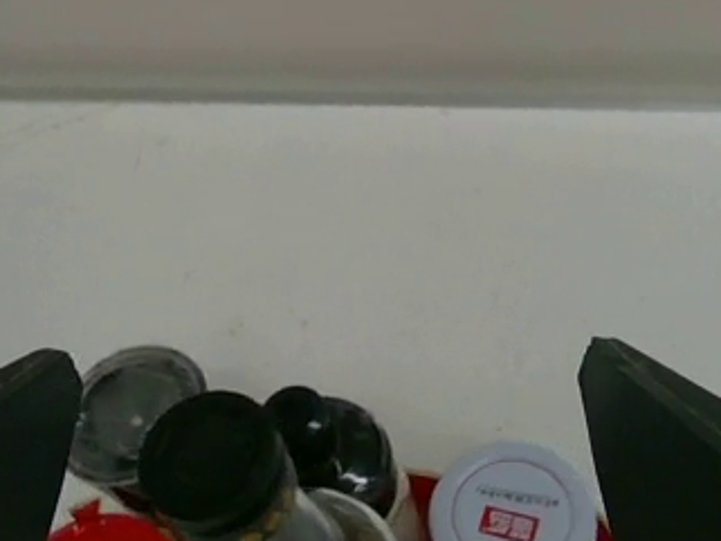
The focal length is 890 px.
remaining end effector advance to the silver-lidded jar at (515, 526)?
49 mm
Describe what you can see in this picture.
Between your two dark gripper fingers, a group of bottles and jars with black, white, red and clear or greyish tops is clustered at the bottom of the view, with a mostly empty white surface beyond them.
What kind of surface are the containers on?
They are on a plain white surface with a few faint marks and specks.
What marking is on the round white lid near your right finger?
It has a red rectangular logo with pale characters, along with a line of small dark print.
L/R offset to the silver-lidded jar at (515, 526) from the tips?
63 mm to the right
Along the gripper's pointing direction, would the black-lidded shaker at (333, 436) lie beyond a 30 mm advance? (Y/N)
Y
